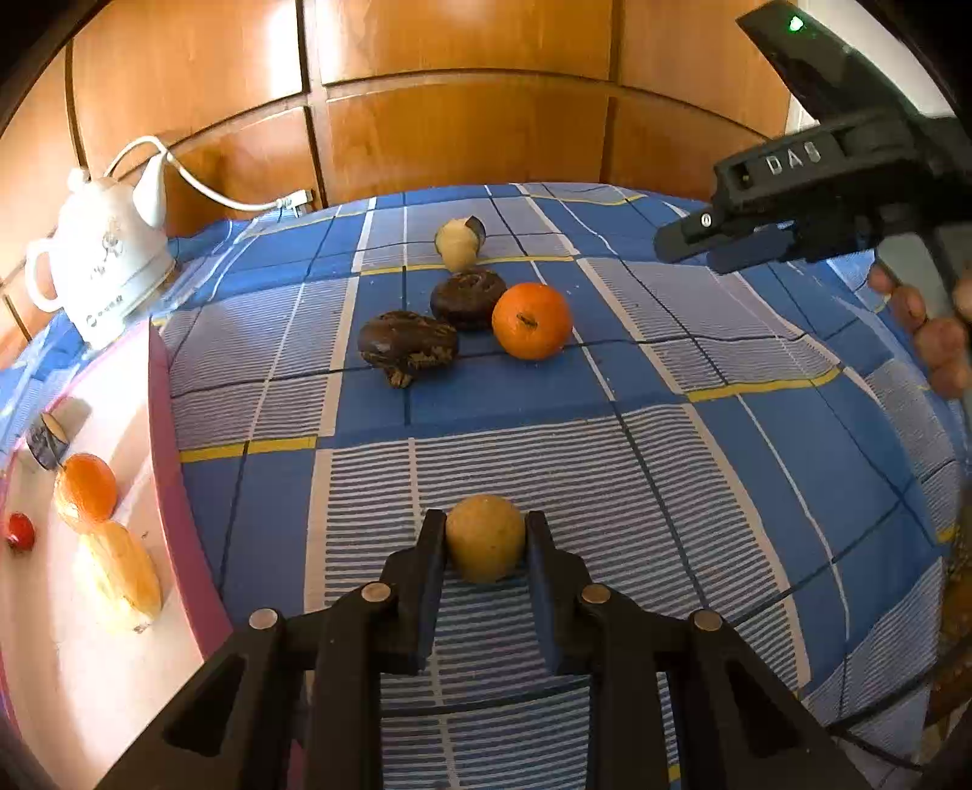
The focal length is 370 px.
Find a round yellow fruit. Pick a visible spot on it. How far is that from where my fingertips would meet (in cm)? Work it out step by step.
Where the fingertips would meet: pixel (482, 520), depth ~ 13.1 cm
Round yellow fruit: pixel (484, 537), depth ~ 10.6 cm
Ahead = object depth - fingertip depth = 10.6 - 13.1 = -2.5 cm
Right of the fingertips ~ 0.1 cm
Down from the fingertips ~ -0.2 cm
Total distance = sqrt(ahead**2 + right**2 + down**2) = sqrt((-2.5)**2 + 0.1**2 + (-0.2)**2) = 2.5 cm
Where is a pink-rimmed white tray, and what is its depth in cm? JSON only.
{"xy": [161, 425], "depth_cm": 13.0}
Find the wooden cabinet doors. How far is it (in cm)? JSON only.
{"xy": [461, 109], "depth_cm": 33.9}
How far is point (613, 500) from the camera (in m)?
0.14
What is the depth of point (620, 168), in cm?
42.7
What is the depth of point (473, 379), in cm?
17.9
